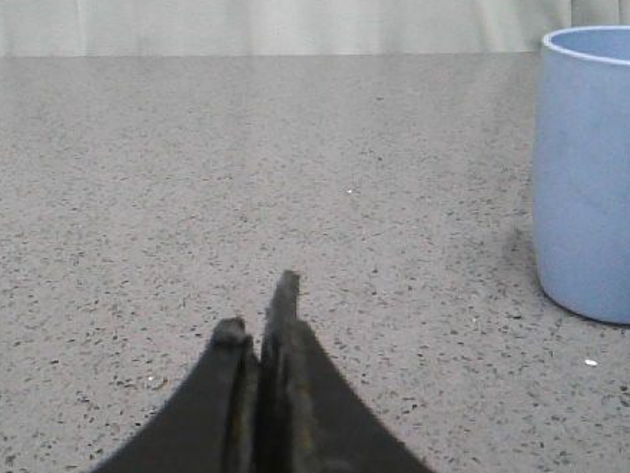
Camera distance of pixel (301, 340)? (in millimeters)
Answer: Close to 107 millimeters.
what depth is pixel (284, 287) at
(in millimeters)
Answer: 136 millimeters from the camera.
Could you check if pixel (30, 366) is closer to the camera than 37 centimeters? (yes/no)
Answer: Yes.
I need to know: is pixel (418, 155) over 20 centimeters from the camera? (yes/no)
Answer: Yes.
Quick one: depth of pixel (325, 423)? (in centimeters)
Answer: Roughly 8.4 centimeters from the viewpoint.
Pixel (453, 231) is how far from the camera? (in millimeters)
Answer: Looks like 366 millimeters.
